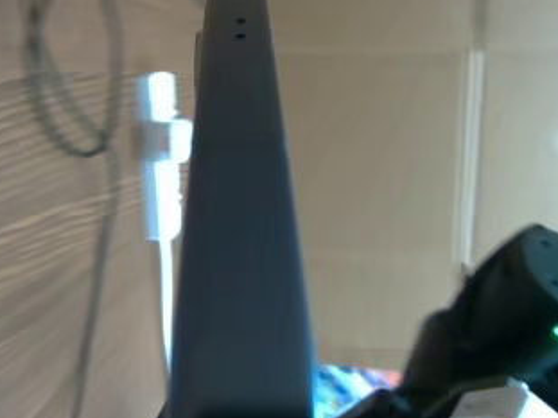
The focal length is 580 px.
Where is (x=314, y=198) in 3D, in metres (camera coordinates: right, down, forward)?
(0.065, -0.020, 1.092)

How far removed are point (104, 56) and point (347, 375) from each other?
2.668 feet

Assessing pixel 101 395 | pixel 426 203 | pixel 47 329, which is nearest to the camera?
pixel 47 329

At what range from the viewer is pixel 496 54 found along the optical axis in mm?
986

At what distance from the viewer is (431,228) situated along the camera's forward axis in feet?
3.513

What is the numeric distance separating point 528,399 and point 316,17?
89.1 cm

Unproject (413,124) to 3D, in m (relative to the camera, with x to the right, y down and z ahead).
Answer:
(0.234, -0.148, 1.033)

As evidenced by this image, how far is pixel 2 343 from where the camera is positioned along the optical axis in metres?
0.443

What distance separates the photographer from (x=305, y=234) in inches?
43.73

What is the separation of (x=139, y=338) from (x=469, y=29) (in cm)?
72.4

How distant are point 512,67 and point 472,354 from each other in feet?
2.614

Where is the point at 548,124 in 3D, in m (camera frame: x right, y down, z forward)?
(0.451, -0.142, 0.999)

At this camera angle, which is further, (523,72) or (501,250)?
(523,72)

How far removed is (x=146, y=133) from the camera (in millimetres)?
690

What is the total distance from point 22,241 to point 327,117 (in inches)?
27.03

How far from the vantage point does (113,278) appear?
2.078 feet

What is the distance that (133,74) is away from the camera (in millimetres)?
670

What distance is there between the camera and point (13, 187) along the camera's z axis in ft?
1.478

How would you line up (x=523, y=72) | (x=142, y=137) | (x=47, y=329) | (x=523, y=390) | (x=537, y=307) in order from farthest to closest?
(x=523, y=72) > (x=142, y=137) > (x=47, y=329) > (x=537, y=307) > (x=523, y=390)

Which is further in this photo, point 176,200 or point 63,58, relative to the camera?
point 176,200

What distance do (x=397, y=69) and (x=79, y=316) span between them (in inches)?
27.39

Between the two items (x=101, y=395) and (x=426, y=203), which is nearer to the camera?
(x=101, y=395)

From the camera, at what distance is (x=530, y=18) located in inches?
38.01
